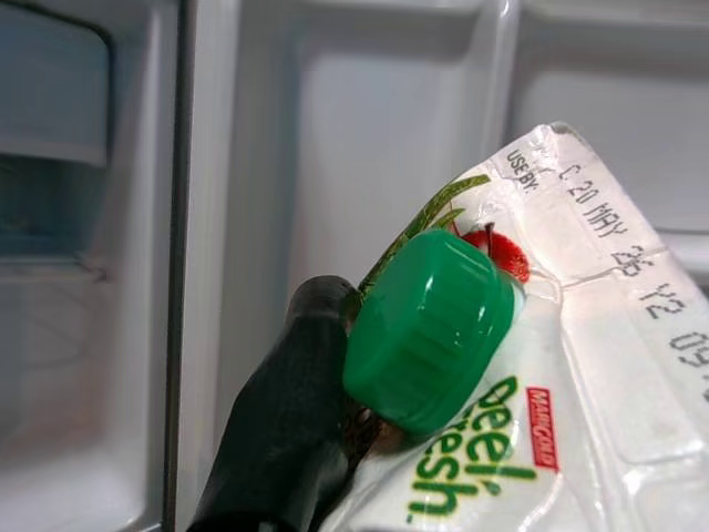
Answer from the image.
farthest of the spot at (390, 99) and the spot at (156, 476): The spot at (156, 476).
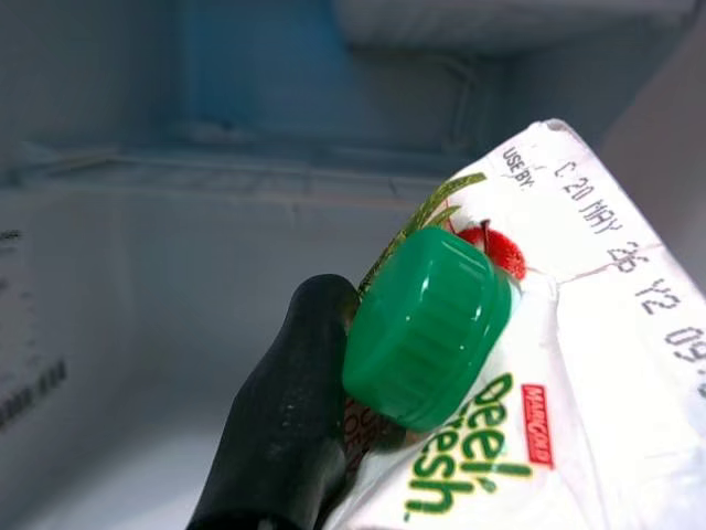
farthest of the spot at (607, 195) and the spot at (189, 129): The spot at (189, 129).
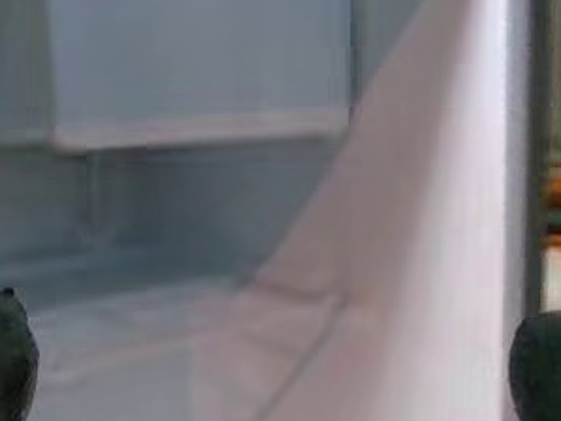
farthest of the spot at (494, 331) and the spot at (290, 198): The spot at (290, 198).
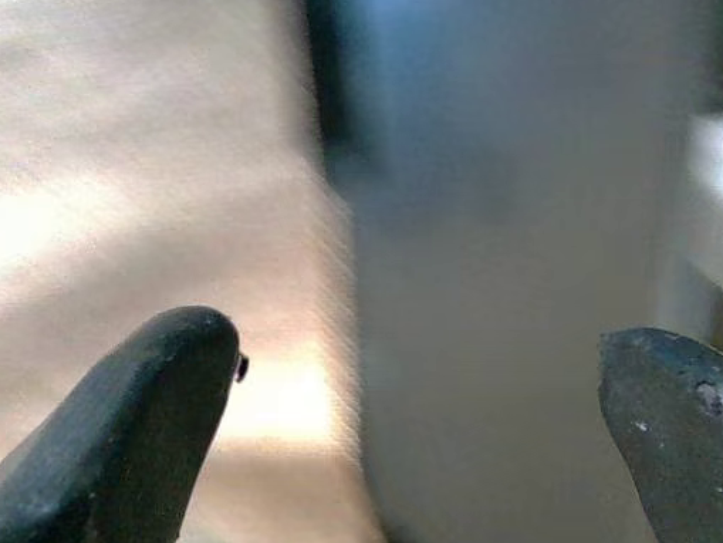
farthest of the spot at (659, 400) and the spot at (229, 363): The spot at (229, 363).
